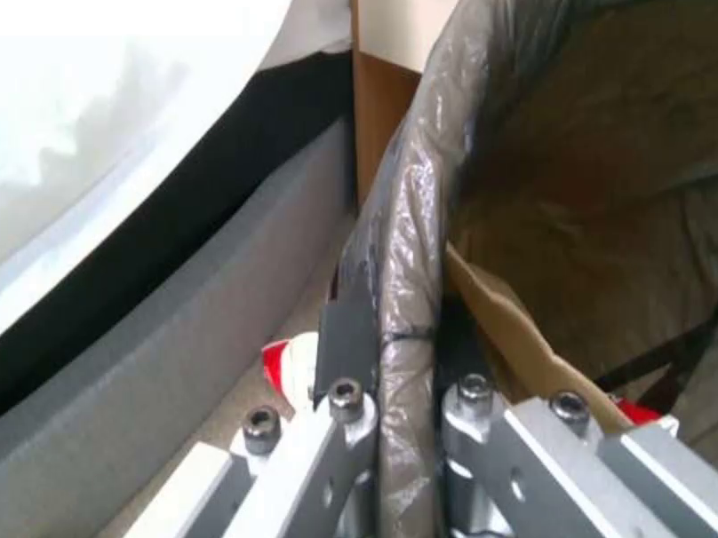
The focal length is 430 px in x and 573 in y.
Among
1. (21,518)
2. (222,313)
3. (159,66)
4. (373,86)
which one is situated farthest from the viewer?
(373,86)

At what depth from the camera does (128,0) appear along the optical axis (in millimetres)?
391

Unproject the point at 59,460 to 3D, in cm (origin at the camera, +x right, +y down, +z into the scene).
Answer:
(-35.8, 17.1, 50.5)

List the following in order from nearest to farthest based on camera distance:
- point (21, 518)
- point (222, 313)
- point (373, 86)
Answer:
point (21, 518) → point (222, 313) → point (373, 86)

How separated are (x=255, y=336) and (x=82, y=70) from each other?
414 millimetres

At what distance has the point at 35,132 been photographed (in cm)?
36.5

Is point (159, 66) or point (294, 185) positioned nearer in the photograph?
point (159, 66)

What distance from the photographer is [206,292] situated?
0.609 metres

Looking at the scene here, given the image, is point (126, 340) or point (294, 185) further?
point (294, 185)

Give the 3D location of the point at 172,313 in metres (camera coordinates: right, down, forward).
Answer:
(-0.250, 0.045, 0.576)

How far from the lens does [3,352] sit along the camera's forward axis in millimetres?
434

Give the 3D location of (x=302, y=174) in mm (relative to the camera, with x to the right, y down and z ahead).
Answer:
(-93, -117, 715)

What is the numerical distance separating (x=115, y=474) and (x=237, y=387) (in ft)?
0.640

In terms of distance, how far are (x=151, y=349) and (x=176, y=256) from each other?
9.7 cm

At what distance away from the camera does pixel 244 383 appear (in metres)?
0.707

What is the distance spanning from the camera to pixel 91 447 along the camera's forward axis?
53.1 cm

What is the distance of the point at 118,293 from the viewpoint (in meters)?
0.524

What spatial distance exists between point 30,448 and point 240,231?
0.321m

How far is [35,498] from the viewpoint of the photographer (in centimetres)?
49.6

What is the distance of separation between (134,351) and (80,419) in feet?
0.273

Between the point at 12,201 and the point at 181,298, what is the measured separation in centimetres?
23.8

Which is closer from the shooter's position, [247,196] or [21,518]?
[21,518]

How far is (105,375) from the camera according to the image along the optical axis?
52.1 centimetres
